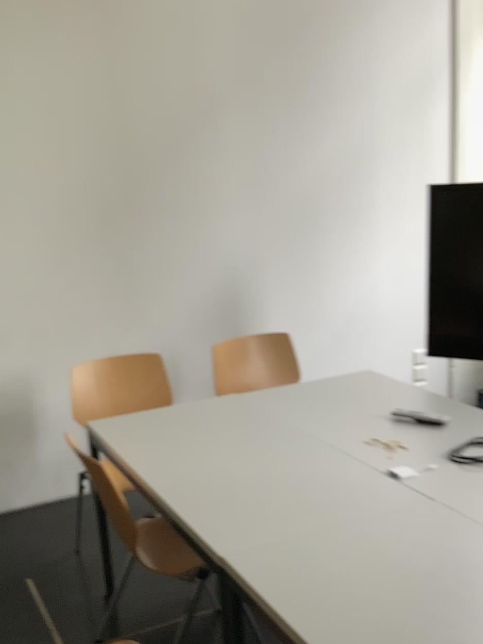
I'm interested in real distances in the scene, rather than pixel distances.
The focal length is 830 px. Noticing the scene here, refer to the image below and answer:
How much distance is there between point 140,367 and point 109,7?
5.49 ft

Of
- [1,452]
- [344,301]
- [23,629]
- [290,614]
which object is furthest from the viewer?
[344,301]

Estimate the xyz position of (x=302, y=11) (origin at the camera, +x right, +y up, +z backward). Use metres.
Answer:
(0.30, 1.55, -4.32)

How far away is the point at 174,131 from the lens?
4.11 m

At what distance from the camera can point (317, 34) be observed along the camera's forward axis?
438 cm

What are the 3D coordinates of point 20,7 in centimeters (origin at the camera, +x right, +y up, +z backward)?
(-97, 137, -369)

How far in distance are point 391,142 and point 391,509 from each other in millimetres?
3025

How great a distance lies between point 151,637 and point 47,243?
1.93 meters

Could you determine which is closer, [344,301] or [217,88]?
[217,88]

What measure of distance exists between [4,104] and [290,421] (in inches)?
78.6

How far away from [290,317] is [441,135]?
1.35 meters

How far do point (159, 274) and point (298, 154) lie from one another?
985 millimetres

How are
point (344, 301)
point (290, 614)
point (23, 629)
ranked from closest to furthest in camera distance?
point (290, 614)
point (23, 629)
point (344, 301)

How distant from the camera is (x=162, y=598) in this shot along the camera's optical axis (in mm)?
3069

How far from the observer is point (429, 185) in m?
4.52

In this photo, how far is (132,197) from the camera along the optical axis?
13.3 ft

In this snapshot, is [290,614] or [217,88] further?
[217,88]

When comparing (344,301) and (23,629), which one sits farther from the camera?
(344,301)

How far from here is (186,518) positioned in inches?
82.1

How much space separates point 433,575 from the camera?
1.72m

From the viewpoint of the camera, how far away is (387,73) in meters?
4.61

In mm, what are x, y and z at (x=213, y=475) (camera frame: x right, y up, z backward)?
(-80, -440, -2365)

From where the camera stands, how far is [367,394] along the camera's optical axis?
3050 mm
